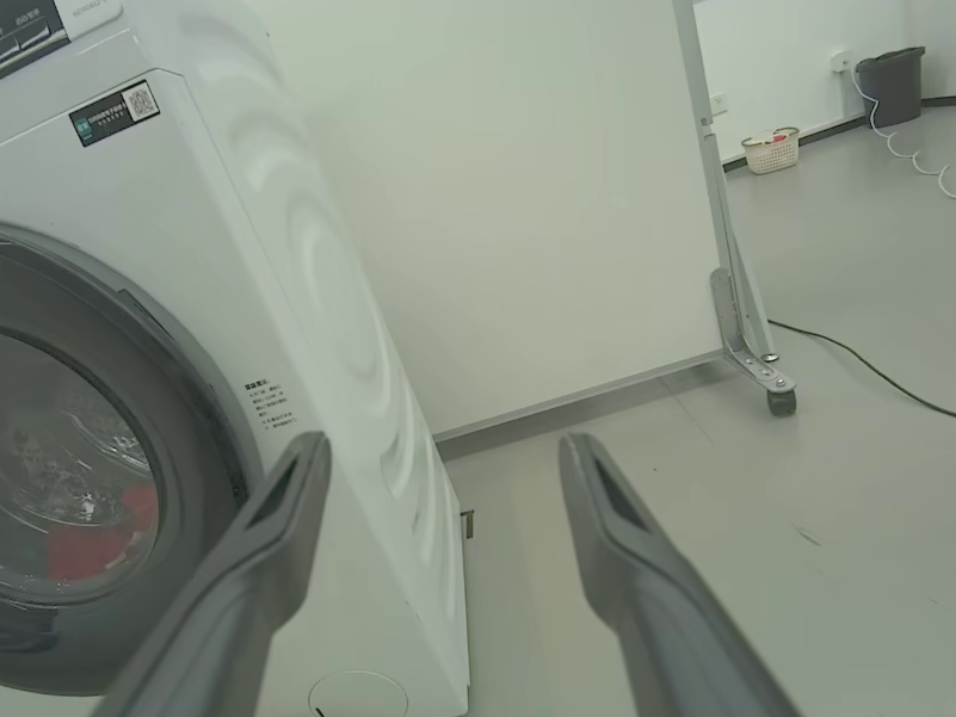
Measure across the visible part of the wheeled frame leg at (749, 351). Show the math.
Physical span ~ 25.7 cm
Opposite edges: (711, 285), (787, 415)
Span in pixels = sqrt((787 - 711)**2 + (415 - 285)**2) = 151 px
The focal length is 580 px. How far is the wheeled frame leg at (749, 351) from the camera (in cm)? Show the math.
Distance = focal length * physical span / span in pixels = 580 * 25.7 / 151 = 98.7 cm
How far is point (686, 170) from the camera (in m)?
0.93
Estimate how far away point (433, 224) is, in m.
1.00
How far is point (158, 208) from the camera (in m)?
0.42
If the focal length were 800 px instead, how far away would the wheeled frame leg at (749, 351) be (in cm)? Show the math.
Distance = focal length * physical span / span in pixels = 800 * 25.7 / 151 = 136.2 cm
